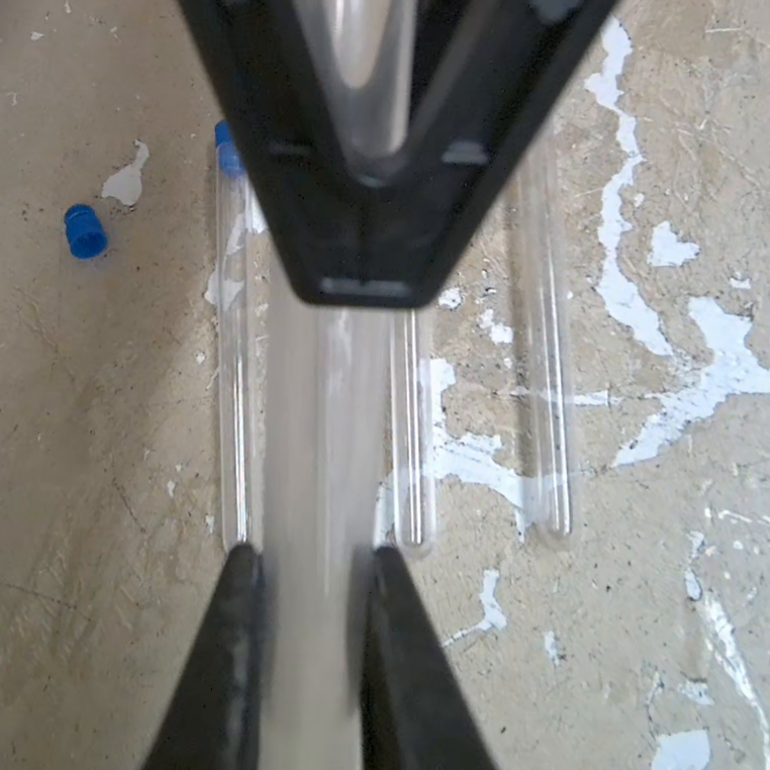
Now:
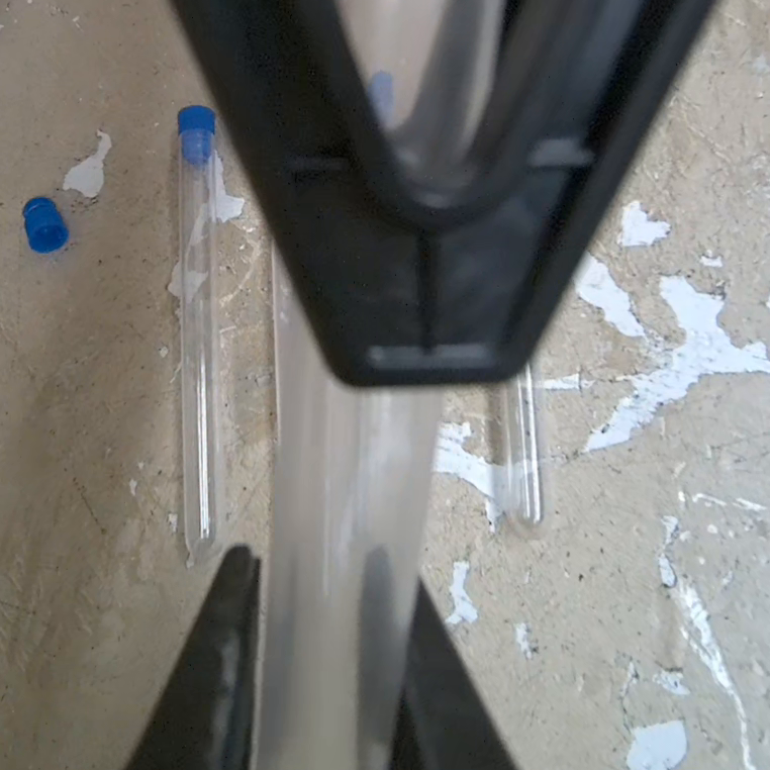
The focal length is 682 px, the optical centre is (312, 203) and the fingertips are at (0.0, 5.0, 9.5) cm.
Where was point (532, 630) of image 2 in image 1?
[560, 638]
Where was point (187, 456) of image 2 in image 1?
[224, 460]
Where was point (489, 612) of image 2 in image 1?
[518, 620]
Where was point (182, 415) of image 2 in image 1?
[219, 420]
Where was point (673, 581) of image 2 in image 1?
[699, 595]
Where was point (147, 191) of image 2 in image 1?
[183, 200]
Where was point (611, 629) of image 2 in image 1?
[637, 639]
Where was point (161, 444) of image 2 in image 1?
[198, 447]
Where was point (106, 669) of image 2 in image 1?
[145, 663]
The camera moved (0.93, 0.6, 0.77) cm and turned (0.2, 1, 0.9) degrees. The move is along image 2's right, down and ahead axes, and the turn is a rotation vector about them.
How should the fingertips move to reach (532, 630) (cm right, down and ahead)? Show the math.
Same point in image 1: (560, 638)
Lens distortion: small
With the camera's turn undone = (560, 638) rotated by (-0.2, -1, -0.9) degrees = (554, 635)
Parallax in x = 554 - 532 = 22 px
Pixels from centre = 554 - 312 = 242 px
Depth = (focal length × move right - pixels from centre × move ahead) / parallax = (682 × 0.93 - 242 × 0.77) / 22 = (634.26 - 186.34) / 22 = 447.92 / 22 = 20.4 cm
Right of the camera ≈ 6.6 cm
Down from the camera ≈ 12.0 cm
From the fingertips = (right, down, depth) - fingertips = (6.6, 12.0, 20.4) - (0.0, 5.0, 9.5) = (6.6, 7.0, 10.9) cm
Between the fingers? no
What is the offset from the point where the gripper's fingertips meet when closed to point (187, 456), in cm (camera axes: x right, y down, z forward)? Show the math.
Same point in image 1: (224, 460)
Lens distortion: small
With the camera's turn undone = (224, 460) rotated by (-0.2, -1, -0.9) degrees = (216, 465)
Parallax in x = 216 - 187 = 29 px
Pixels from centre = 216 - 312 = -96 px
Depth = (focal length × move right - pixels from centre × move ahead) / parallax = (682 × 0.93 - (-96) × 0.77) / 29 = (634.26 - (-73.92)) / 29 = 708.18 / 29 = 24.4 cm
Right of the camera ≈ -4.5 cm
Down from the camera ≈ 8.5 cm
From the fingertips = (right, down, depth) - fingertips = (-4.5, 8.5, 24.4) - (0.0, 5.0, 9.5) = (-4.5, 3.5, 14.9) cm
Between the fingers? no
